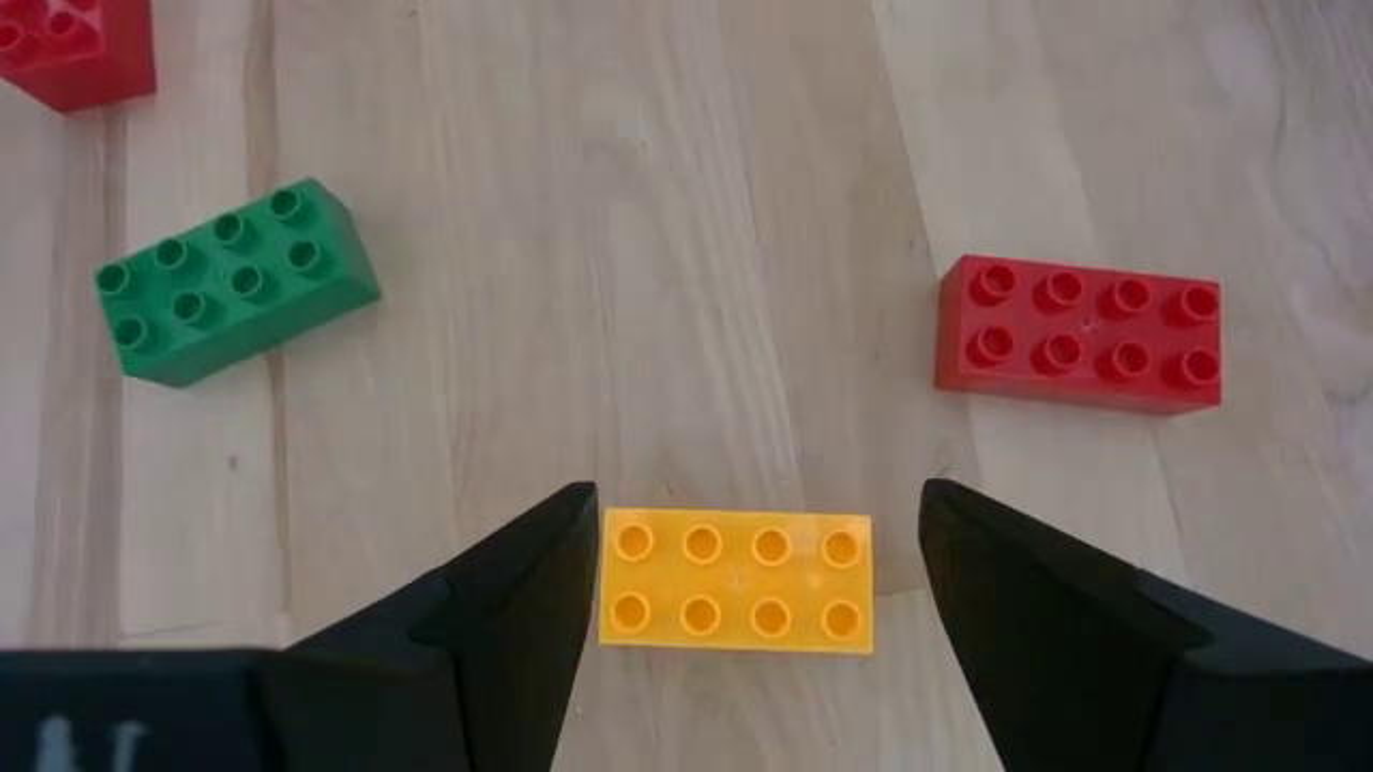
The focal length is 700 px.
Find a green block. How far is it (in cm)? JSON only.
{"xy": [264, 271], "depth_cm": 17.7}
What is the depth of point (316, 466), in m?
0.19
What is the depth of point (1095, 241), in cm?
19.3
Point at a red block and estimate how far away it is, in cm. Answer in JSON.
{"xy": [1065, 333], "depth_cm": 16.6}
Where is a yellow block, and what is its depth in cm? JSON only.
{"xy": [721, 580], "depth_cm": 15.8}
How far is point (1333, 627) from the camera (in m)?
0.17
